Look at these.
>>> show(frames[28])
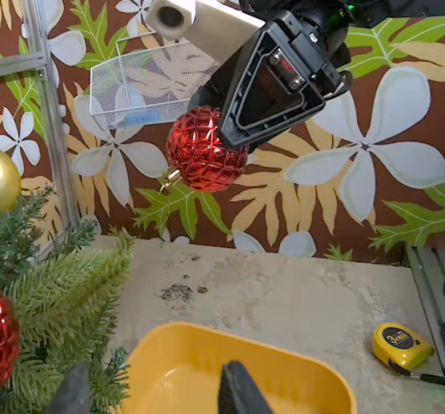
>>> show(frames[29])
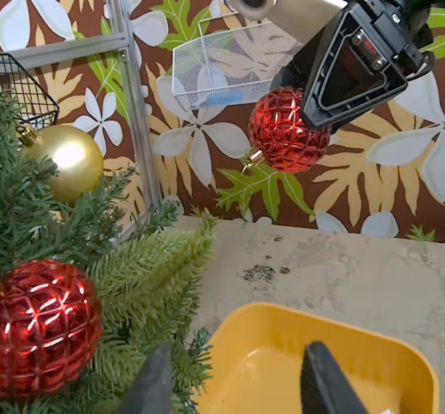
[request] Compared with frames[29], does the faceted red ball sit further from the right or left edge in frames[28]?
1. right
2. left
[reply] 1
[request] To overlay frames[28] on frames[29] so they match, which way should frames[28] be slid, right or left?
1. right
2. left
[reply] 1
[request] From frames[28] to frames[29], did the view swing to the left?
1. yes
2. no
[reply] 1
